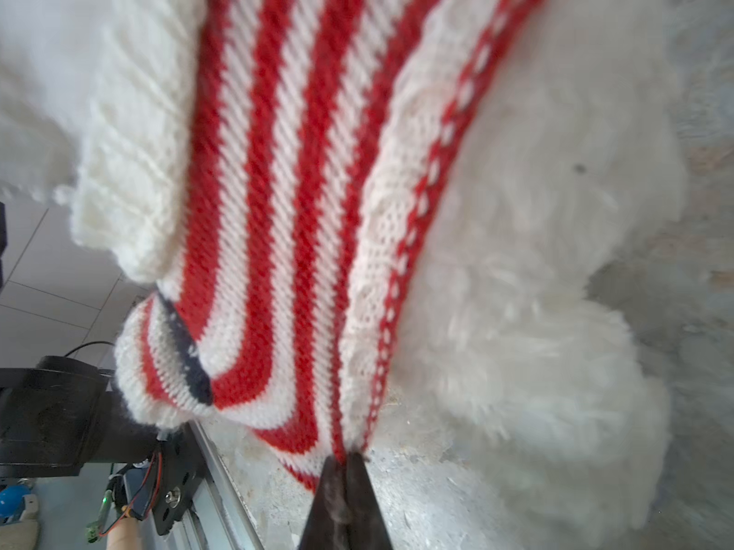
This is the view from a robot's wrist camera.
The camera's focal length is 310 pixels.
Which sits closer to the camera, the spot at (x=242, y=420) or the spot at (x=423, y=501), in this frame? the spot at (x=242, y=420)
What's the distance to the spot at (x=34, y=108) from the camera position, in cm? 6cm
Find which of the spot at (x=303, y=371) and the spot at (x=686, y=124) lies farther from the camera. the spot at (x=686, y=124)
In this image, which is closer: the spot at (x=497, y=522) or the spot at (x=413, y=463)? the spot at (x=497, y=522)
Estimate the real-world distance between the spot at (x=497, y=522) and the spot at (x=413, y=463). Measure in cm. 5cm
